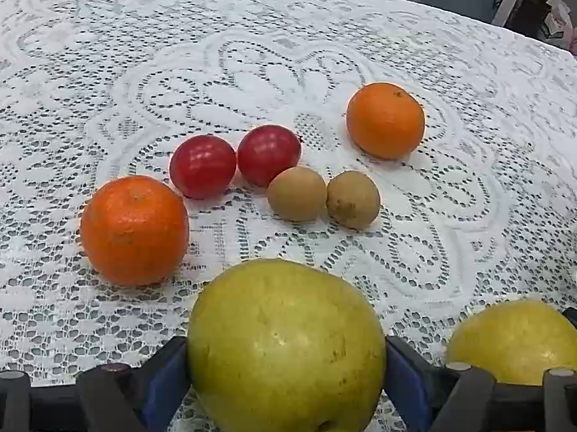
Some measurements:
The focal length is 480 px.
Out of the red tomato at <204, 162> and the orange at <133, 225>, the one further from the camera is the red tomato.
A grasp on the red tomato at <204, 162> requires a jaw opening of about 3.1 cm.
From the lens, the yellow fruit at <522, 337> is about 14.4 cm away.
Straight-line distance, the orange at <133, 225> to the yellow fruit at <522, 337>: 14.2 cm.
